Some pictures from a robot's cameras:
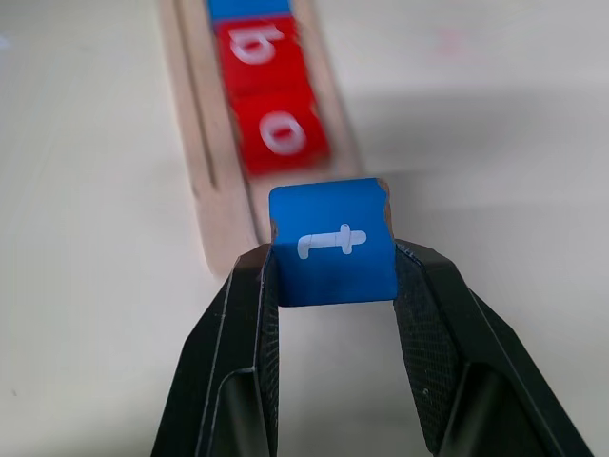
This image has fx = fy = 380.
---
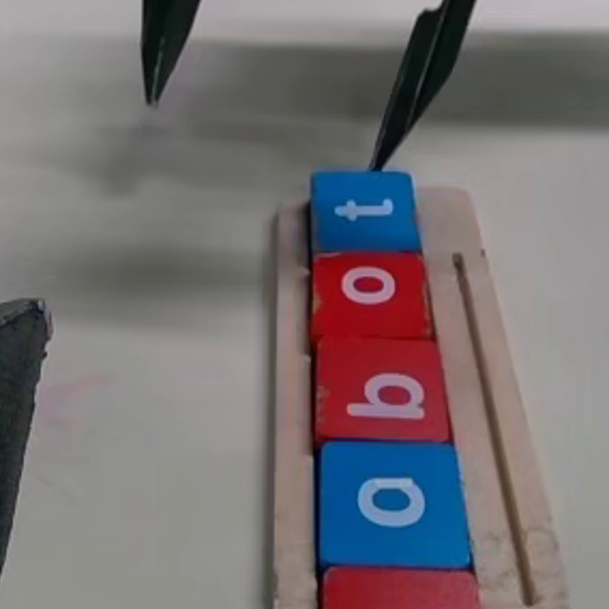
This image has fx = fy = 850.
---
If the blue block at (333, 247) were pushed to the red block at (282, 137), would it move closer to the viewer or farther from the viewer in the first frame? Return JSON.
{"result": "farther"}
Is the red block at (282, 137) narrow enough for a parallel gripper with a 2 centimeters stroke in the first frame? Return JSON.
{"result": false}
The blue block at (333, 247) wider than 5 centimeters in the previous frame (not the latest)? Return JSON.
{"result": false}
